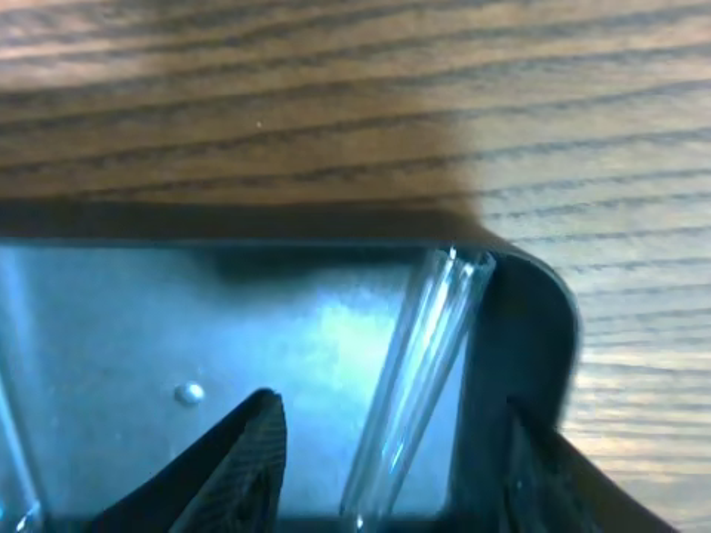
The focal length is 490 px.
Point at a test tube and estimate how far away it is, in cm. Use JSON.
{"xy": [452, 274], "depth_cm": 12.9}
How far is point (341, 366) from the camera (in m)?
0.140
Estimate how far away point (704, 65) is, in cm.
11.4
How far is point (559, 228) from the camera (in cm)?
12.8
